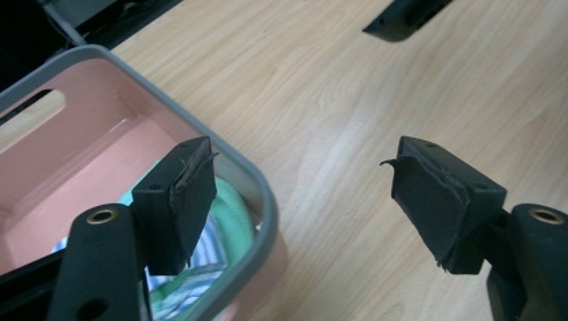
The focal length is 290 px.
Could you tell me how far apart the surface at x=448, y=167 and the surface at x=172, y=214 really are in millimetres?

Around 74 millimeters.

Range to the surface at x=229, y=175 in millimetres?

Around 203 millimeters.

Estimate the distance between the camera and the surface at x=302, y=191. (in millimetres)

Around 242 millimeters.

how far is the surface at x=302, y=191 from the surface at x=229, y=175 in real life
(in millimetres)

Around 67 millimeters.

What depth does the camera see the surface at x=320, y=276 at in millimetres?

Around 205 millimeters.

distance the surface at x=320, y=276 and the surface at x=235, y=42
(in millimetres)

Around 300 millimeters.

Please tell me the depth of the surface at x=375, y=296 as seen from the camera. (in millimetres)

Around 192 millimeters.

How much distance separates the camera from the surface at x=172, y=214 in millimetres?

Around 73 millimeters.

